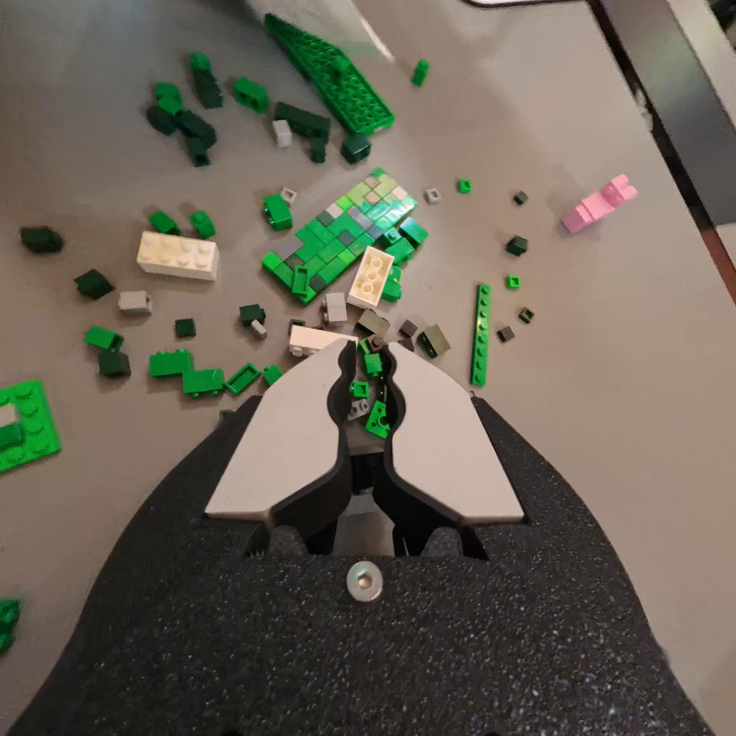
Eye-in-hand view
- further back: the spot at pixel (9, 579) or the spot at pixel (549, 15): The spot at pixel (549, 15)
- depth order the spot at pixel (186, 263) vs the spot at pixel (576, 69) - farther: The spot at pixel (576, 69)
- distance camera to the spot at pixel (647, 542): 7.2 in
- the spot at pixel (352, 192) z-depth: 7.1 in
- the spot at pixel (486, 384) camera distance: 7.1 in
- measured distance the spot at pixel (352, 192) to the spot at pixel (186, 263): 3.9 in
- 3D dist the spot at pixel (576, 69) to the spot at pixel (486, 384): 11.6 in
